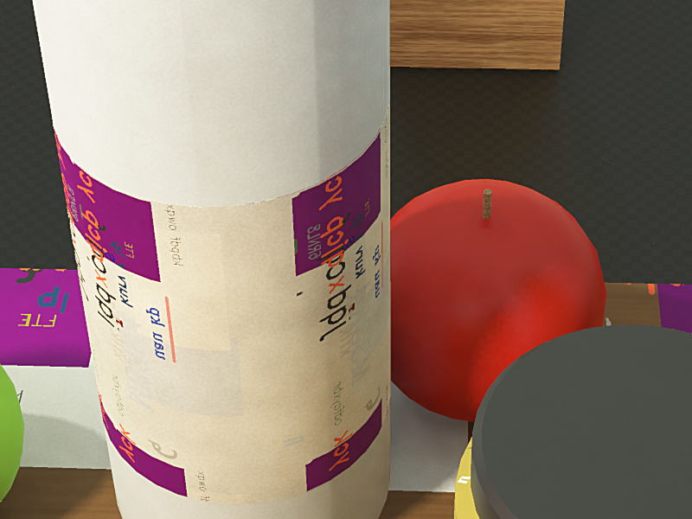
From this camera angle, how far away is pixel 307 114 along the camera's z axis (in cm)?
42.4

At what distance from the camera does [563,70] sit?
1979 mm

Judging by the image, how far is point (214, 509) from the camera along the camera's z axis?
51.7 cm

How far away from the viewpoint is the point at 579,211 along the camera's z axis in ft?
5.945

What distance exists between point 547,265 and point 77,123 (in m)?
0.171

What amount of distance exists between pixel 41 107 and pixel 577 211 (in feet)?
1.947

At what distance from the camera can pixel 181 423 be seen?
0.494m

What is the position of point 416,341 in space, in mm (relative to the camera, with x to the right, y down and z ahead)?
(22, 25, 547)

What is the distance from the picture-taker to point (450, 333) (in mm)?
541

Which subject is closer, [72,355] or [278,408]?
[278,408]

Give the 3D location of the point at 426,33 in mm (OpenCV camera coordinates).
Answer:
(88, -246, 1949)

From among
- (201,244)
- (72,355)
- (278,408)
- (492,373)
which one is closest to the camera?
(201,244)

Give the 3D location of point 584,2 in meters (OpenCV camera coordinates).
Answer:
(0.276, -0.298, 2.071)

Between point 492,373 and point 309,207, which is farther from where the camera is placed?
point 492,373

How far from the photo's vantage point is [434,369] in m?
0.548

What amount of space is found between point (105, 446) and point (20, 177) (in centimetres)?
131.6

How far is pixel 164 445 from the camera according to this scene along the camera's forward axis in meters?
0.504

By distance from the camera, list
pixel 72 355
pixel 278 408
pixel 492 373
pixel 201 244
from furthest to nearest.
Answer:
1. pixel 72 355
2. pixel 492 373
3. pixel 278 408
4. pixel 201 244

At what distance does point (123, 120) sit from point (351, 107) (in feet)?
0.182

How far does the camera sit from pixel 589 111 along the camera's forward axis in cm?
192.7

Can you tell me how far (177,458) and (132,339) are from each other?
0.045 meters

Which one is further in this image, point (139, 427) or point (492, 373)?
point (492, 373)

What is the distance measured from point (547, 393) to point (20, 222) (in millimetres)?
1466
